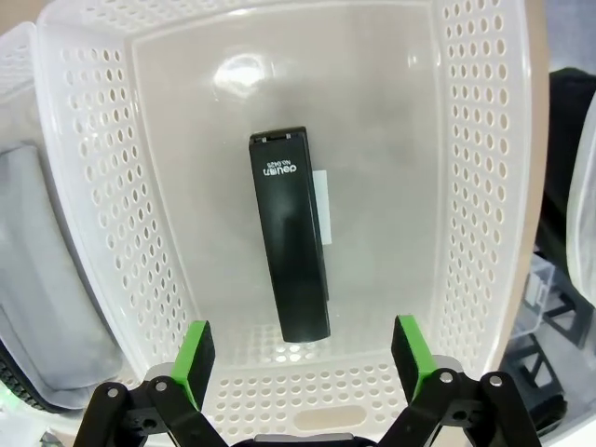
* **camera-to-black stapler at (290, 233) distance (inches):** 6.7
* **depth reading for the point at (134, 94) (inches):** 6.9
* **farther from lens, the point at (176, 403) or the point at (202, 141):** point at (202, 141)
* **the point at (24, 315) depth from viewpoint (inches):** 7.4
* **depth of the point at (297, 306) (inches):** 7.1
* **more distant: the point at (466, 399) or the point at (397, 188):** point at (397, 188)
